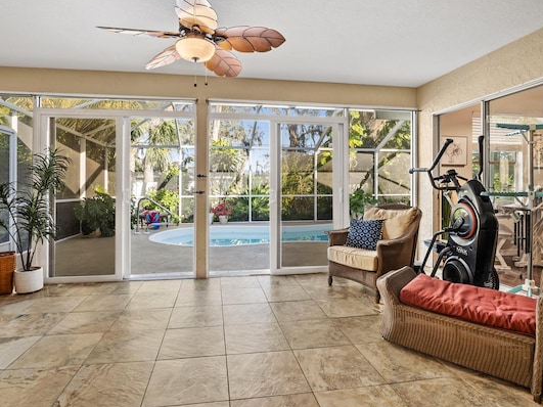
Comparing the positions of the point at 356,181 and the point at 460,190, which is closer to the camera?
the point at 460,190

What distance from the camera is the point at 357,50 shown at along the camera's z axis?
3.36 metres

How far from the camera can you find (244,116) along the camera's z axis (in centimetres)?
409

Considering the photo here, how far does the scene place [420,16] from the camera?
2711 millimetres

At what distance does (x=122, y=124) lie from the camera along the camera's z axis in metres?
3.91

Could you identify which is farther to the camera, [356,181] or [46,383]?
[356,181]

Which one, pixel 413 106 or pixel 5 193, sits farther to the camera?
pixel 413 106

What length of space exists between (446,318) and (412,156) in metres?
3.18

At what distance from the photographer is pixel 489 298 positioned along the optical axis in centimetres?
212

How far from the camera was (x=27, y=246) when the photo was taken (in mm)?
3837

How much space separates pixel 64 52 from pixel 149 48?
3.07ft

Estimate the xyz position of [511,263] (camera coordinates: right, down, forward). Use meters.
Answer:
(3.18, 0.79, 4.32)

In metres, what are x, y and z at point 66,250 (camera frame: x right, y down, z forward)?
(-2.55, 0.58, 3.90)

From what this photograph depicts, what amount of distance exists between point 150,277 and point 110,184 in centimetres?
127

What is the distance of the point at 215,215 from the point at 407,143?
5.40 metres

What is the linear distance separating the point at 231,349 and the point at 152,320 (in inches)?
35.1

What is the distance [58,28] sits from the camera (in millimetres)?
2801

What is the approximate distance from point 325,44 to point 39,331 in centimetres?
360

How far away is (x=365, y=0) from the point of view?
2.47m

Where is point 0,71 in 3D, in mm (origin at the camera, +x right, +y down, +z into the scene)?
(-3188, -1556, 3650)

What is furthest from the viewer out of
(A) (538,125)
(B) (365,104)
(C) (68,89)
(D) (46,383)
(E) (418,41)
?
(B) (365,104)

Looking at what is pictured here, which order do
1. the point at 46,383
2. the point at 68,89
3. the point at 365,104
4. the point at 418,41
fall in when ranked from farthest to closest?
the point at 365,104, the point at 68,89, the point at 418,41, the point at 46,383

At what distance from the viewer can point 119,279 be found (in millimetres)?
3930
